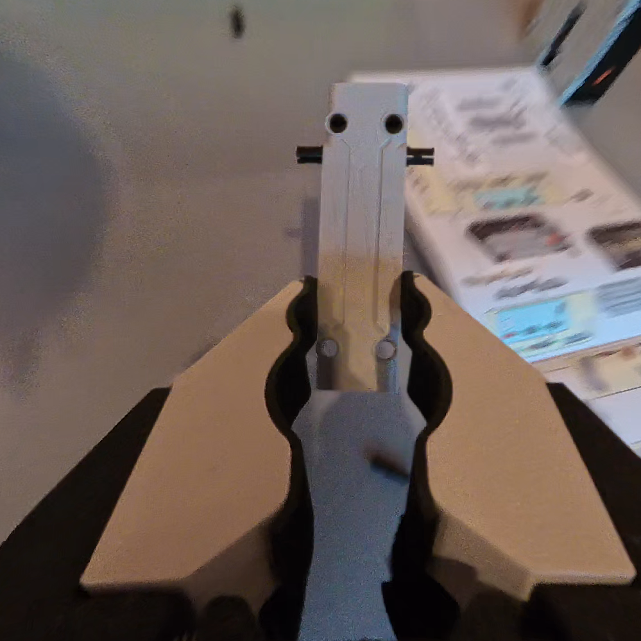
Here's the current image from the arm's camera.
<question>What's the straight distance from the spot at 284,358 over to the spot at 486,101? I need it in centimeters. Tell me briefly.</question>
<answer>My estimate is 26.0 centimetres.</answer>
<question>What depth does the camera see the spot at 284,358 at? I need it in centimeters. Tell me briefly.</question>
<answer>Maybe 10.2 centimetres.</answer>
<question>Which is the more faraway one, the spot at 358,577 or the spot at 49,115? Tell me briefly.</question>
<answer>It's the spot at 49,115.</answer>
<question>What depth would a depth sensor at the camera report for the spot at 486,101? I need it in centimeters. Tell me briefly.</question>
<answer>29.7 centimetres or so.</answer>
